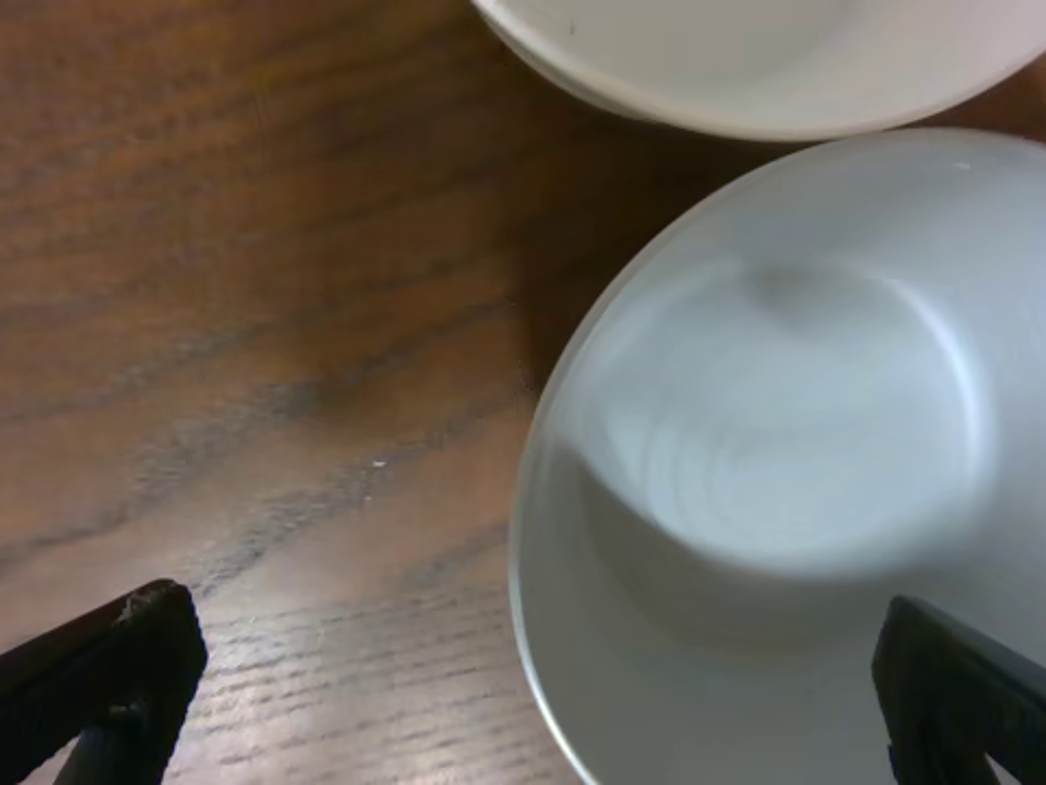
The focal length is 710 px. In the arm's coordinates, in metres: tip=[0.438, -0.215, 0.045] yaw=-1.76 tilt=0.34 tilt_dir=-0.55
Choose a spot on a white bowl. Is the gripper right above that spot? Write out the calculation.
White bowl: at (890, 391)
Going straight down, the gripper lands at: (517, 616)
Error right in the picture ≈ 0.085 m
Error up in the picture ≈ 0.029 m
Picture right, in the arm's axes = (cos(yaw), sin(yaw)) = (cos(-1.76), sin(-1.76)) = (-0.188, -0.982)
Picture up, in the arm's axes = (-sin(yaw), cos(yaw)) = (0.982, -0.188)
Move = error right × picture right + error up × picture up = 0.085 × (-0.188, -0.982) + 0.029 × (0.982, -0.188) = (0.012, -0.089) m
Target = tip + move = (0.438, -0.215) + (0.012, -0.089) = (0.450, -0.304) m
Length of the move = √(0.012² + (-0.089)²) = 0.090 m
Lined up (within 0.02 m)? 0.090 ≥ 0.02, so no
